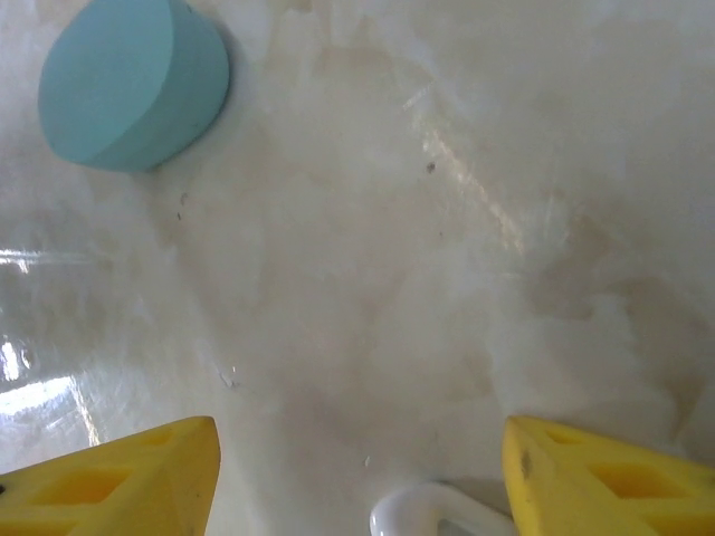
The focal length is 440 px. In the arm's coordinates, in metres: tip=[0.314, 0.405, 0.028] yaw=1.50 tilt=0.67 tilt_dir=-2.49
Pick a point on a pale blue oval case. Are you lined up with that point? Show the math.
Pale blue oval case: pixel (135, 78)
Going straight down, the gripper lands at: (389, 419)
Offset right in the image ≈ -0.057 m
Offset up in the image ≈ 0.086 m
Image right, in the arm's axes = (cos(yaw), sin(yaw)) = (cos(1.50), sin(1.50)) = (0.071, 0.997)
Image up, in the arm's axes = (-sin(yaw), cos(yaw)) = (-0.997, 0.071)
Move = offset right × image right + offset up × image up = -0.057 × (0.071, 0.997) + 0.086 × (-0.997, 0.071) = (-0.090, -0.051) m
Goal = tip + move = (0.314, 0.405) + (-0.090, -0.051) = (0.224, 0.354) m
Distance to move = √((-0.090)² + (-0.051)²) = 0.103 m
Lined up (within 0.02 m)? 0.103 ≥ 0.02, so no
